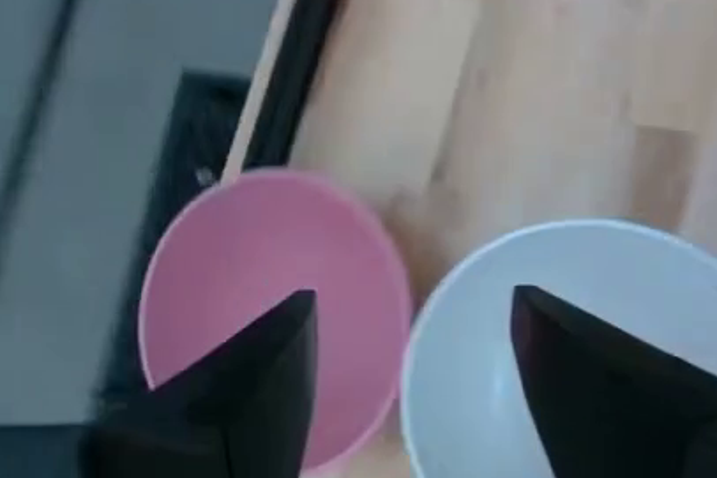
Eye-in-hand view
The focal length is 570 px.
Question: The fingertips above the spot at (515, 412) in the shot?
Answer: yes

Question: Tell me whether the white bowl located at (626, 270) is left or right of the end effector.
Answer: right

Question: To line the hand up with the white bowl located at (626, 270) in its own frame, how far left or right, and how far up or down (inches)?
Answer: right 4.1 in, down 2.1 in

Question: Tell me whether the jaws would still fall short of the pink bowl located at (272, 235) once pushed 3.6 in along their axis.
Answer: yes

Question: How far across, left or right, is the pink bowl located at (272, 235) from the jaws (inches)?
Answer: left 2.4 in

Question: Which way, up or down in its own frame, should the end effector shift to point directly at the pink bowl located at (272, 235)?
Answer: down

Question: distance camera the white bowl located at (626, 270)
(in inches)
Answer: 9.7 in

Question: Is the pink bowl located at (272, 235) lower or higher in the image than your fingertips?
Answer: higher

